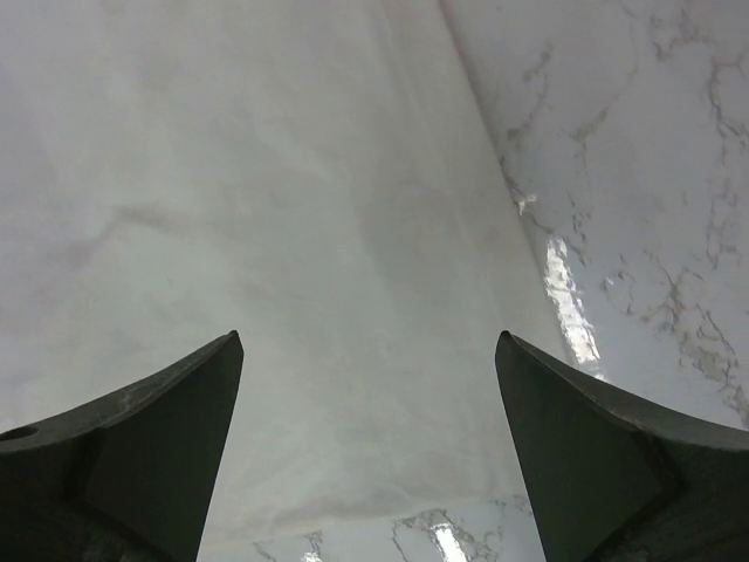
The approach depth from the fingertips to the white cloth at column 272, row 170 is about 11 cm.
Relative to the jaws, the side-to-side position of the white cloth is 5 cm to the left.
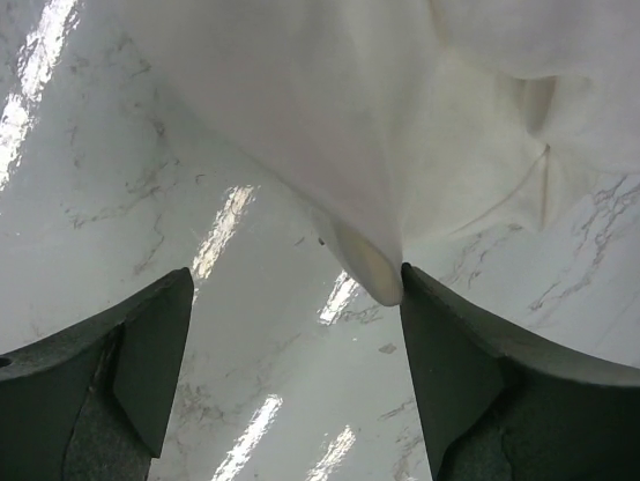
The approach depth from the fingertips to the white fabric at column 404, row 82 is about 9 cm.
Relative to the jaws, the side-to-side position of the white fabric is 5 cm to the right.
